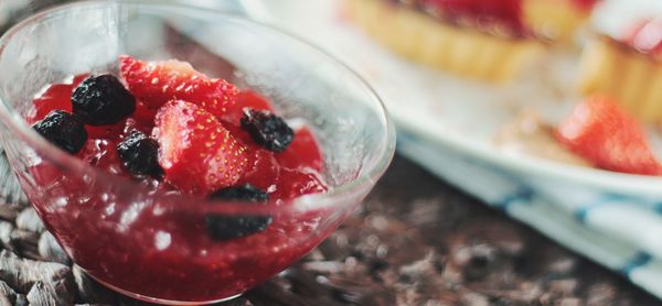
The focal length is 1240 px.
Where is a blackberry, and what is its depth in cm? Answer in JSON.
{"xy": [237, 221], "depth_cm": 30.0}
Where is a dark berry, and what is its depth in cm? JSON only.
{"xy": [102, 100], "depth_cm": 32.6}
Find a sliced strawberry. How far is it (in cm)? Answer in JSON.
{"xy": [175, 84], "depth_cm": 34.0}
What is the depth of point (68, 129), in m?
0.318
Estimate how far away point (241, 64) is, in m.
0.403
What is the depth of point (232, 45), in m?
0.399
